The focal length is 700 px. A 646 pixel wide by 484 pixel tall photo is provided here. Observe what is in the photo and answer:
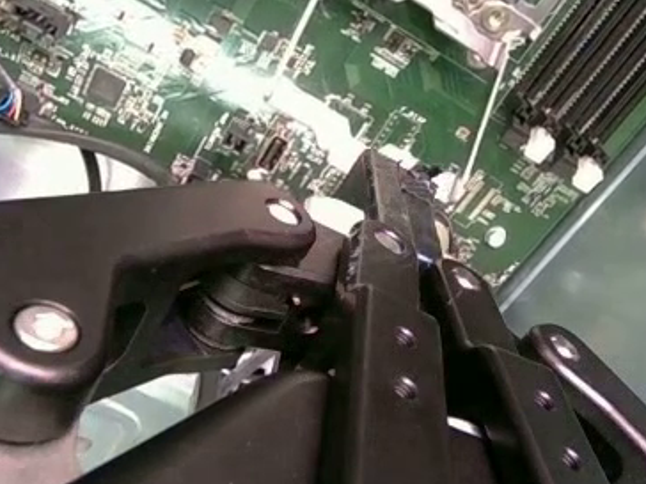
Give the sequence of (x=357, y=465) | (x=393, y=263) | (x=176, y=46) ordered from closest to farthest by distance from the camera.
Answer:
(x=357, y=465) → (x=393, y=263) → (x=176, y=46)

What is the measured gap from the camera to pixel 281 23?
0.223m

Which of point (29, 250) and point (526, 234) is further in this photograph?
point (526, 234)

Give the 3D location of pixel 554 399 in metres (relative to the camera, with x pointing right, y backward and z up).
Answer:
(0.032, -0.098, -0.022)

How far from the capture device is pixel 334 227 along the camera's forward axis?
0.135 meters

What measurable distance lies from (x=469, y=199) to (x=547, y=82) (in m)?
0.049

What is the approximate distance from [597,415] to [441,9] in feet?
0.454

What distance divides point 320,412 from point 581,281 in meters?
0.176

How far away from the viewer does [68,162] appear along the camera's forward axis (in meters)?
0.264

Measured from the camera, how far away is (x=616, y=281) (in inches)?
8.61

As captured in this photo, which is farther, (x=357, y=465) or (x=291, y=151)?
(x=291, y=151)

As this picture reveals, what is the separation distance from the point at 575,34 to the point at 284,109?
97 millimetres

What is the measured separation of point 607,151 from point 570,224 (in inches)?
1.17

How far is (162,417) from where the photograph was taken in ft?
0.656

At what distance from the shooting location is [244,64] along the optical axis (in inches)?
9.07

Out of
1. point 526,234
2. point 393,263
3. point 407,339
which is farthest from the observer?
point 526,234

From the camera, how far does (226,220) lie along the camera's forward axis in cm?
10.5

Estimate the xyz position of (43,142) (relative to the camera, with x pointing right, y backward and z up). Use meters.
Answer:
(-0.103, -0.261, 0.037)

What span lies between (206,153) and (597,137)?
0.134m

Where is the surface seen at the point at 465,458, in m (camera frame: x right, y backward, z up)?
(0.018, -0.090, -0.028)

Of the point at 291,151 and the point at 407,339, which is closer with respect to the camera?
the point at 407,339

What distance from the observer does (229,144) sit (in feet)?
0.802

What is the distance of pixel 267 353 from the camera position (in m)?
0.119
